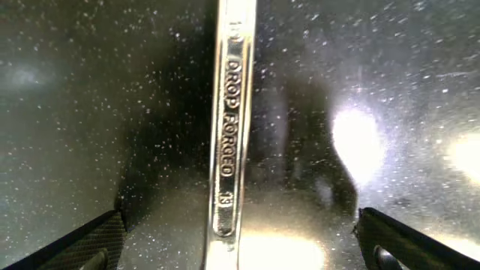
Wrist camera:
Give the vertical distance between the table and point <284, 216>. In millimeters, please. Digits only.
0

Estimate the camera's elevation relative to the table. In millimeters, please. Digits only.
82

